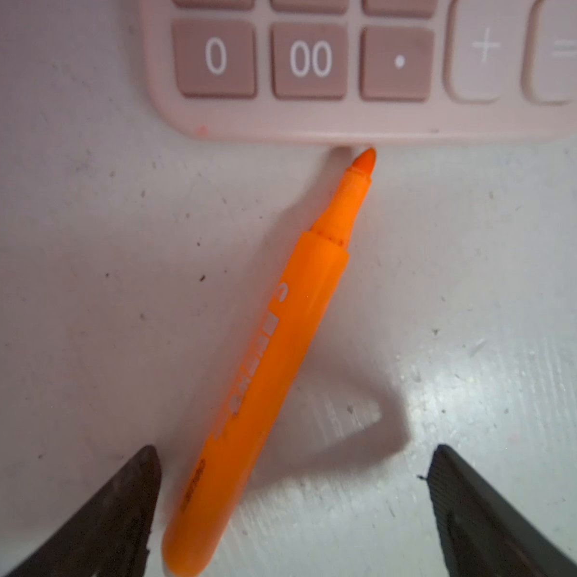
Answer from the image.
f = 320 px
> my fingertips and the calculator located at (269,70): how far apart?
Approximately 10.0 centimetres.
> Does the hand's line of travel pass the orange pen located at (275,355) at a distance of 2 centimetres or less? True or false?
False.
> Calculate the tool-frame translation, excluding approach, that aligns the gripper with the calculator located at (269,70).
0.5 centimetres left, 9.5 centimetres up.
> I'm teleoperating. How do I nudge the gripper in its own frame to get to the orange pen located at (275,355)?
0.5 centimetres left, 3.4 centimetres up, 0.7 centimetres forward.
